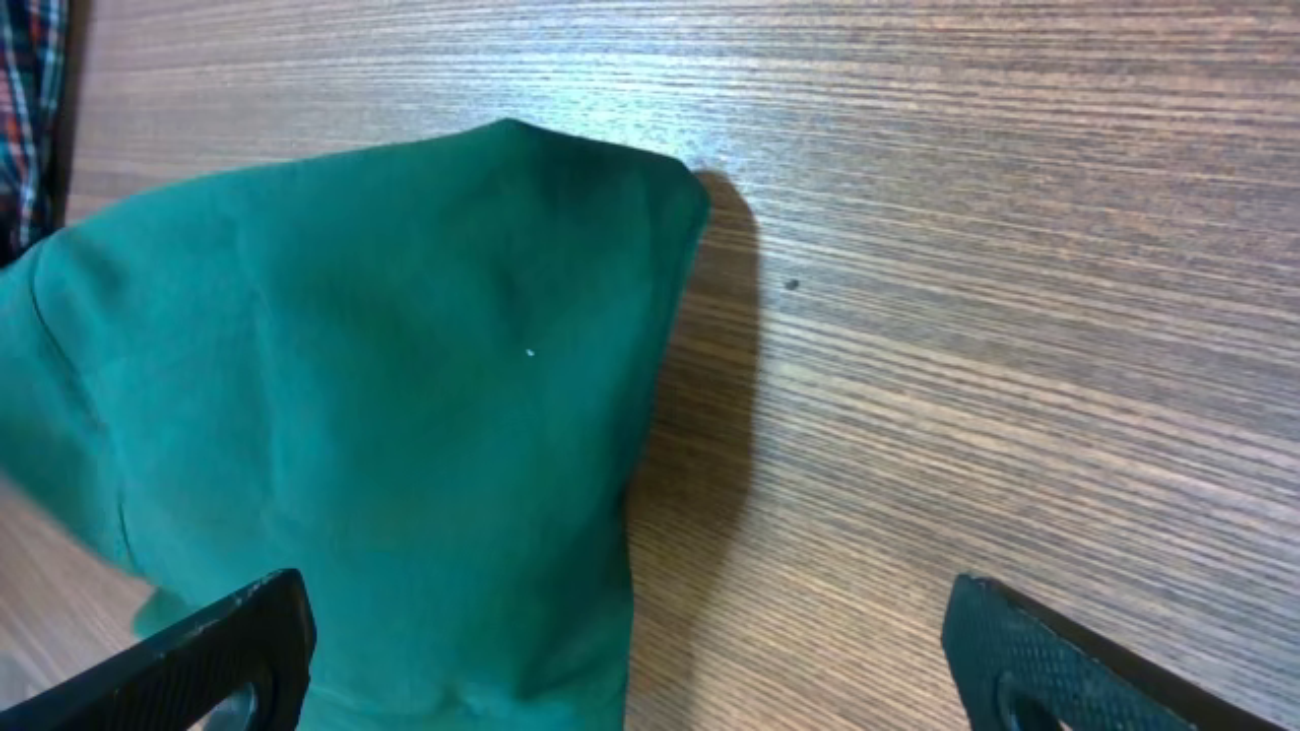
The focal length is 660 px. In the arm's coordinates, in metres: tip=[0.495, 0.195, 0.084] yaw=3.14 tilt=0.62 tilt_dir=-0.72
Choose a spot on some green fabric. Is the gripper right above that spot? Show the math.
Green fabric: at (332, 344)
Spot straight below the gripper: (807, 483)
Error right in the picture: about -0.103 m
Error up in the picture: about 0.037 m
Picture right, in the arm's axes = (cos(yaw), sin(yaw)) = (cos(3.14), sin(3.14)) = (-1.000, 0.002)
Picture up, in the arm's axes = (-sin(yaw), cos(yaw)) = (-0.002, -1.000)
Move = error right * picture right + error up * picture up = -0.103 * (-1.000, 0.002) + 0.037 * (-0.002, -1.000) = (0.103, -0.037) m
Goal = tip + move = (0.495, 0.195) + (0.103, -0.037) = (0.598, 0.158) m
Length of the move = sqrt(0.103^2 + (-0.037)^2) = 0.109 m
Lined up (within 0.02 m)? 0.109 >= 0.02, so no
